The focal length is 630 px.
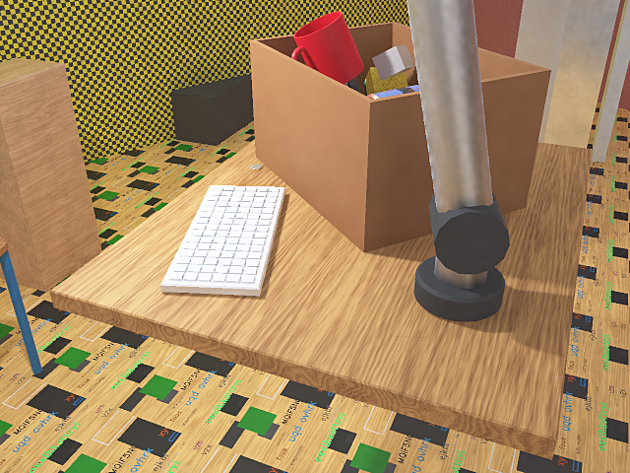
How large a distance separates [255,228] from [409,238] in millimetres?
228

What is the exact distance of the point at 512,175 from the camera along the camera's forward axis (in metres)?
0.969

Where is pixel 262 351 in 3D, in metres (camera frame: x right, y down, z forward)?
(-0.060, 0.131, 0.712)

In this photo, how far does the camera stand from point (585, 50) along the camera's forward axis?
2.055 metres

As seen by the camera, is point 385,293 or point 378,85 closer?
point 385,293

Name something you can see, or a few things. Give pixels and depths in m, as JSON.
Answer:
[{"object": "block", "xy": [393, 62], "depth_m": 1.076}, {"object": "keyboard", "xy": [227, 242], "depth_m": 0.889}, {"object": "mug", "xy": [329, 47], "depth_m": 1.033}]

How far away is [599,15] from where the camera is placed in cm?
199.3

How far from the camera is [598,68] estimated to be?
2.064 meters

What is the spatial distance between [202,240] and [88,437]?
3.391 feet

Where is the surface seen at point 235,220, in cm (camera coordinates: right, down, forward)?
(-12.0, -2.5, 94.8)

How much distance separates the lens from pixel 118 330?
2.053m

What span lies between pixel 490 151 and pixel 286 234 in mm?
321

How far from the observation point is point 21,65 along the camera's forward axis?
208.8cm

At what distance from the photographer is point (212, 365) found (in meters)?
1.909

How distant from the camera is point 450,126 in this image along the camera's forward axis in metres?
0.661

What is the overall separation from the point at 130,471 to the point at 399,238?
105.3cm

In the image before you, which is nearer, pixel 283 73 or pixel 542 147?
pixel 283 73

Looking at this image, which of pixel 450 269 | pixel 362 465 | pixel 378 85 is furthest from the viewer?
pixel 362 465
